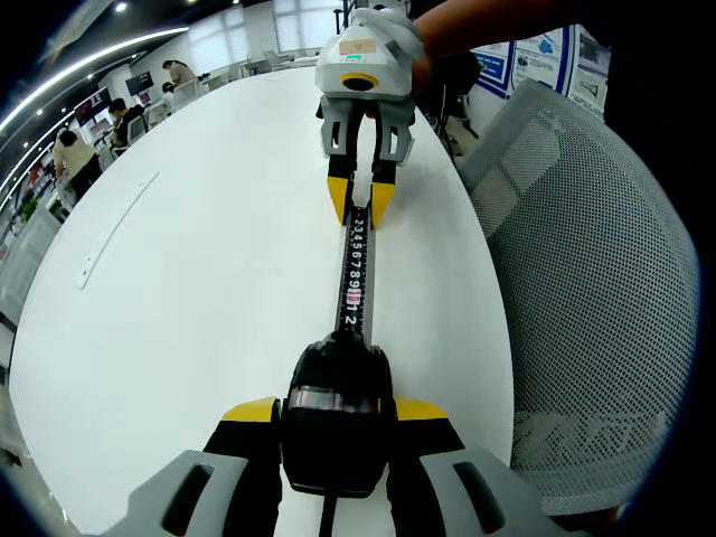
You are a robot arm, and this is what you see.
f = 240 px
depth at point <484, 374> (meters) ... 0.159
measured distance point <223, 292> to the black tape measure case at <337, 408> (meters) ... 0.176
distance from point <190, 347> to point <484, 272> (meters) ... 0.292
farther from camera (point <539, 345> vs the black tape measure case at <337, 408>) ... point <539, 345>
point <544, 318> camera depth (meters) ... 0.168
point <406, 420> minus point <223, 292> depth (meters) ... -0.127
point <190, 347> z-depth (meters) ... 0.178
